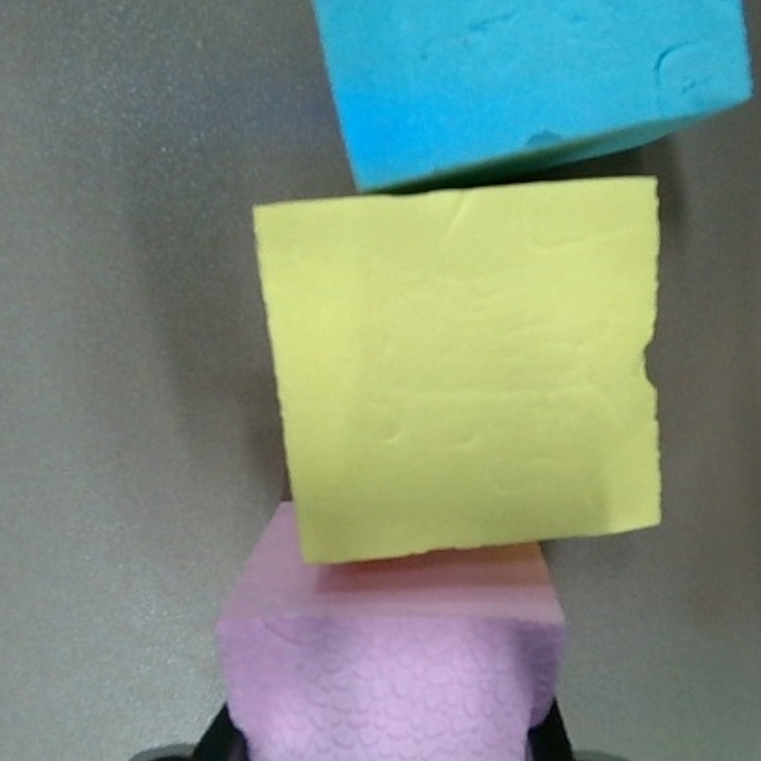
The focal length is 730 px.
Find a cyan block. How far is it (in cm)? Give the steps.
Location: (530, 78)
Opposite edges: (332, 95), (750, 95)
Apparent size = 750 − 332 = 418 px
True size ≈ 6.4 cm
Depth = focal length × true size ÷ apparent size = 730 × 6.4 ÷ 418 = 11.2 cm
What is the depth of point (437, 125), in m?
0.108
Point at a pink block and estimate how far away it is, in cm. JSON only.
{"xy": [388, 714], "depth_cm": 12.7}
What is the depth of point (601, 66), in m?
0.109
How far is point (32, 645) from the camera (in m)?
0.181
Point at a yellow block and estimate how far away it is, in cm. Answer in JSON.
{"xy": [464, 370], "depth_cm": 11.8}
